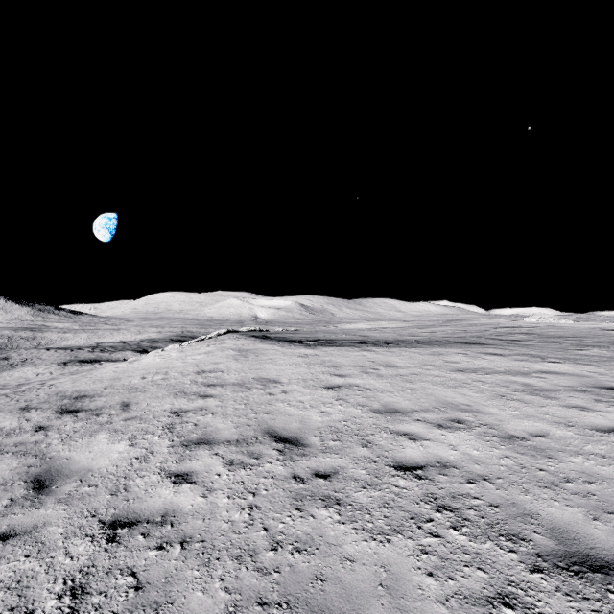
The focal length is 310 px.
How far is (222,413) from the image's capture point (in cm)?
761

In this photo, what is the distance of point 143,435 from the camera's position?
682cm

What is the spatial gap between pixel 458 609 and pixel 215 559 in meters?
2.38

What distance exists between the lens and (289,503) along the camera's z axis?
13.7 ft

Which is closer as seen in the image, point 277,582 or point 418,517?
point 277,582

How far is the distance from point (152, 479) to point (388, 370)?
7.40 meters

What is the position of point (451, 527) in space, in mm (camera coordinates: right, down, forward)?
(1682, 2565, 3576)

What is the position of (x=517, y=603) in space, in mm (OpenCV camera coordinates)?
(1823, 2571, 2658)

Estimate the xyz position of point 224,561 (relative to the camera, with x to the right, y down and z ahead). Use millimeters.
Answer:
(-882, 2708, 3264)

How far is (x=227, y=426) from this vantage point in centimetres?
680

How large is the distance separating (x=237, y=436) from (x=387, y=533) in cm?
359

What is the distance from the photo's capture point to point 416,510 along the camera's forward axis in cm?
388

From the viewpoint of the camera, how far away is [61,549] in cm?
359

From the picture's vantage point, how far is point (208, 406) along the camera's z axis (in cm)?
816

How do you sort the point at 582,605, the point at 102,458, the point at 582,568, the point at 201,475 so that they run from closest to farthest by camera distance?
the point at 582,605 → the point at 582,568 → the point at 201,475 → the point at 102,458

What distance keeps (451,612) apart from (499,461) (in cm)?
293

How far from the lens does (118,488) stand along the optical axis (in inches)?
191

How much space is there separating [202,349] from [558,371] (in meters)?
15.3

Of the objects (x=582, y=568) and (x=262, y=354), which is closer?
(x=582, y=568)

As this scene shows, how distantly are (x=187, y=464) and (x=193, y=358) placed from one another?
34.4 ft

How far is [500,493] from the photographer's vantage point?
4.12 metres

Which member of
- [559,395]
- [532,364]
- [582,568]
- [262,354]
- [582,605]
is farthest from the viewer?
[262,354]

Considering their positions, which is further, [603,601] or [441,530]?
[441,530]
